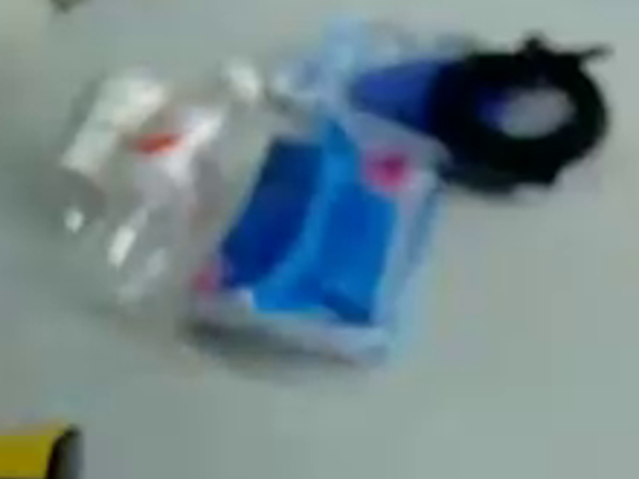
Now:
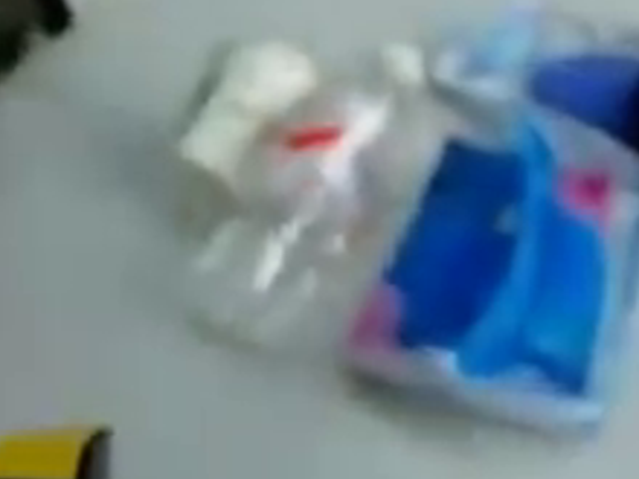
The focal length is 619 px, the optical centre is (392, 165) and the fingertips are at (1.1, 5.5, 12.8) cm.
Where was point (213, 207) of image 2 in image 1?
[87, 207]
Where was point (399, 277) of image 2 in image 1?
[230, 247]
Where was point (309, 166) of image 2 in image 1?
[155, 166]
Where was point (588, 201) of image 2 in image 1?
[386, 178]
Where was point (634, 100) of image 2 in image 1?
[431, 92]
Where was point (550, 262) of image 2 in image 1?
[344, 226]
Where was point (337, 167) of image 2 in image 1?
[178, 165]
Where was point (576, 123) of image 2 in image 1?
[372, 115]
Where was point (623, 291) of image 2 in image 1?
[409, 245]
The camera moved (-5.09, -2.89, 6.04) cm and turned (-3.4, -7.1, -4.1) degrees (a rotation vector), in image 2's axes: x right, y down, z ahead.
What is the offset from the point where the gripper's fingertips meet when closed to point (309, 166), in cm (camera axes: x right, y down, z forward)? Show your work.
Same point in image 1: (155, 166)
Lens distortion: too large to triangulate
Depth: about 26.5 cm
Right of the camera = (x - centre x) * depth / focal length = (309 - 392) * 26.5 / 619 = -3.6 cm
Down from the camera = (y - centre y) * depth / focal length = (166 - 165) * 26.5 / 619 = 0.0 cm
Offset = (right, down, depth) - fingertips = (-3.6, 0.0, 26.5) - (1.1, 5.5, 12.8) = (-4.7, -5.5, 13.7) cm
Between the fingers? no
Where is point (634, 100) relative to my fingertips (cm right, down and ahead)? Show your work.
Same point in image 1: (431, 92)
Lens distortion: too large to triangulate
Depth: about 31.0 cm
Right of the camera: about 12.9 cm
Down from the camera: about -3.5 cm
Offset = (right, down, depth) - fingertips = (12.9, -3.5, 31.0) - (1.1, 5.5, 12.8) = (11.8, -9.0, 18.2) cm
Between the fingers? no
